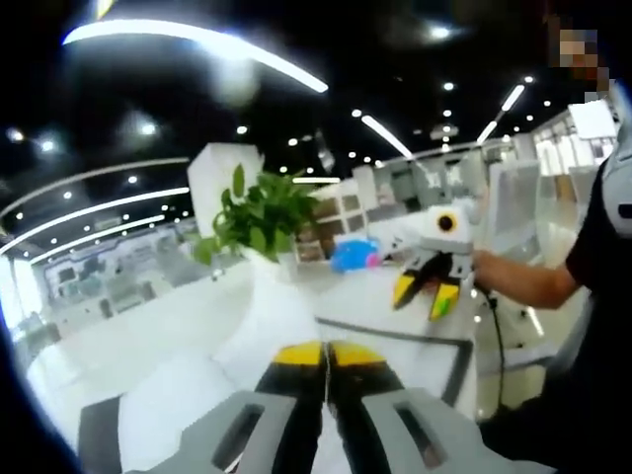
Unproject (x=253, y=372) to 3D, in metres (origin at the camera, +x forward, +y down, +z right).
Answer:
(0.224, 0.167, -0.091)

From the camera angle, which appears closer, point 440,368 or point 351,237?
point 440,368

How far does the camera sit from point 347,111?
3359 millimetres

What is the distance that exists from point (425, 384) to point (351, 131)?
4.725 metres

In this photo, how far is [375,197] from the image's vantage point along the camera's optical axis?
5.051 meters

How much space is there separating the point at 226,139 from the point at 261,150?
2.749 ft

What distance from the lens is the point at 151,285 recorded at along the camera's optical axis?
190.0cm

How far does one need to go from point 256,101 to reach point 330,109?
52.30 inches

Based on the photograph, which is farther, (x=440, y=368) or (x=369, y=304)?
(x=369, y=304)

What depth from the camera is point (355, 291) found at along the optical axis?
42.0 cm

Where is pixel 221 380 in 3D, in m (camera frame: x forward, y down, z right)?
(0.209, 0.179, -0.133)

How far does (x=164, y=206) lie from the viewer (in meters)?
3.982

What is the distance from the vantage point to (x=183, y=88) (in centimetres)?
165.8

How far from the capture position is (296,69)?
168.7 centimetres

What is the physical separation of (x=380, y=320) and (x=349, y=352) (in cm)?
22.3

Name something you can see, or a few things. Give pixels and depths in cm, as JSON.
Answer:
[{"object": "leafy plant", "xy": [259, 212], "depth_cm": 47.0}]

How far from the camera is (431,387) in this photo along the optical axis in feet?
0.466

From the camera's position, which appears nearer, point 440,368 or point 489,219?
point 440,368
